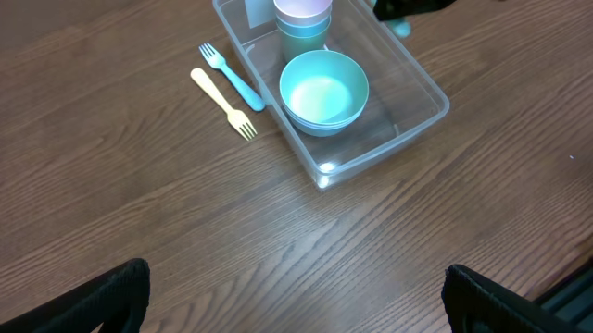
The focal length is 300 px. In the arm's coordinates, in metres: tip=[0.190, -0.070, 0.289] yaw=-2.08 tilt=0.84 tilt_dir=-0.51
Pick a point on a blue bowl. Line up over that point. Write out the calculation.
Blue bowl: at (295, 30)
Spot straight below the gripper: (296, 283)
Gap right in the picture ≈ -0.004 m
Gap up in the picture ≈ 0.309 m
Picture right, in the arm's axes = (cos(yaw), sin(yaw)) = (cos(-2.08), sin(-2.08)) = (-0.487, -0.873)
Picture up, in the arm's axes = (-sin(yaw), cos(yaw)) = (0.873, -0.487)
Move = gap right × picture right + gap up × picture up = -0.004 × (-0.487, -0.873) + 0.309 × (0.873, -0.487) = (0.272, -0.147) m
Goal = tip + move = (0.190, -0.070) + (0.272, -0.147) = (0.462, -0.217) m
Length of the move = √(0.272² + (-0.147)²) = 0.309 m
Lined up before the move (within 0.02 m)? 0.309 ≥ 0.02, so no
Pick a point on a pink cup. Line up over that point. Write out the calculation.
Pink cup: at (306, 13)
Spot straight below the gripper: (296, 283)
Gap right in the picture ≈ 0.010 m
Gap up in the picture ≈ 0.316 m
Picture right, in the arm's axes = (cos(yaw), sin(yaw)) = (cos(-2.08), sin(-2.08)) = (-0.487, -0.873)
Picture up, in the arm's axes = (-sin(yaw), cos(yaw)) = (0.873, -0.487)
Move = gap right × picture right + gap up × picture up = 0.010 × (-0.487, -0.873) + 0.316 × (0.873, -0.487) = (0.271, -0.163) m
Goal = tip + move = (0.190, -0.070) + (0.271, -0.163) = (0.461, -0.233) m
Length of the move = √(0.271² + (-0.163)²) = 0.316 m
Lined up before the move (within 0.02 m)? 0.316 ≥ 0.02, so no
